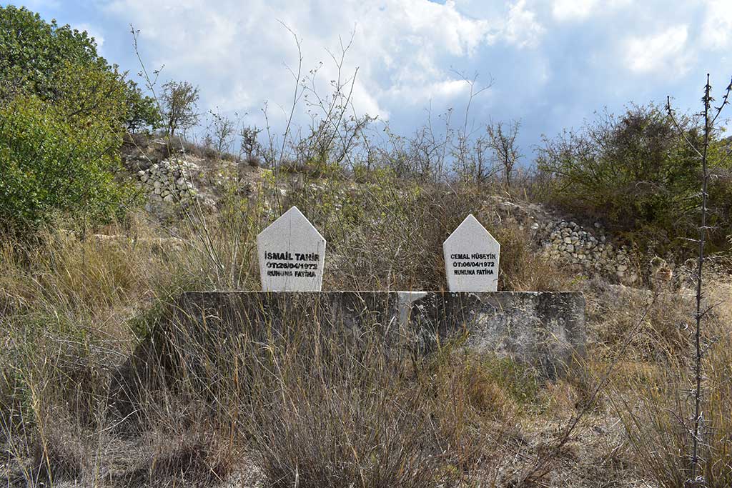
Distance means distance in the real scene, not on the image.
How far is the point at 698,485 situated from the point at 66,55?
21285 millimetres

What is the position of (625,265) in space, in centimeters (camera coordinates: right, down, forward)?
(439, 36, 929)

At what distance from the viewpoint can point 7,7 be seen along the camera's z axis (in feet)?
57.4

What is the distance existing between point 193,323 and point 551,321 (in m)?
2.75

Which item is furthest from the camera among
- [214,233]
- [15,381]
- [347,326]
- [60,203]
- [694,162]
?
[694,162]

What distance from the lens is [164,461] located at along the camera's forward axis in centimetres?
258

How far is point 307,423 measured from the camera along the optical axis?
2221mm

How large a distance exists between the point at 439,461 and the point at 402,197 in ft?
12.1

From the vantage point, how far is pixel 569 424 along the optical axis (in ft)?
8.67

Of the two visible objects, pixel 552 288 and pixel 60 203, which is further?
pixel 60 203

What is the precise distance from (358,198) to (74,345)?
10.0 feet

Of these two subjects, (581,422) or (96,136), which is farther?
(96,136)

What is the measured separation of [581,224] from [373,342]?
9.07 m

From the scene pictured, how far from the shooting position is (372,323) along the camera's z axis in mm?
3332

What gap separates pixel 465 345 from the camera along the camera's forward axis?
3.88m

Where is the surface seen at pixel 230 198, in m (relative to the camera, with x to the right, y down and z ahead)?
(-1.31, -0.43, 5.31)

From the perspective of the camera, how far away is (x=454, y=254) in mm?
4688

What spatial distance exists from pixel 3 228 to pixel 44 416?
510 centimetres

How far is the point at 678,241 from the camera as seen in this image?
9.68 meters

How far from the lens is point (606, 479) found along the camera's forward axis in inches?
101

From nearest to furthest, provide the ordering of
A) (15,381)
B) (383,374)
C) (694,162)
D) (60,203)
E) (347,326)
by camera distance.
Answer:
(383,374)
(15,381)
(347,326)
(60,203)
(694,162)

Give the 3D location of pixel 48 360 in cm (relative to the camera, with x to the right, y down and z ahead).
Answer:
(-184, 67, 318)

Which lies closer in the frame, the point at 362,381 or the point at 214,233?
the point at 362,381
